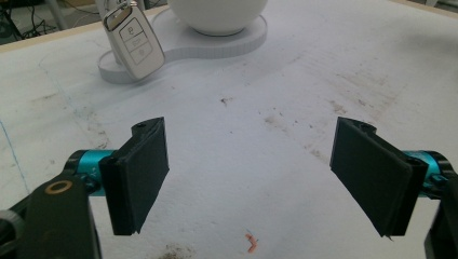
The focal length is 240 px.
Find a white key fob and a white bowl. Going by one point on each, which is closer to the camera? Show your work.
White key fob: at (135, 45), depth ≈ 23.0 cm
White bowl: at (216, 17), depth ≈ 27.5 cm
Comparison: 23.0 < 27.5
Closer to the camera: white key fob
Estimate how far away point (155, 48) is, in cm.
24.2
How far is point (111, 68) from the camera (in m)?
0.252
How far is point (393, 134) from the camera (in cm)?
21.7
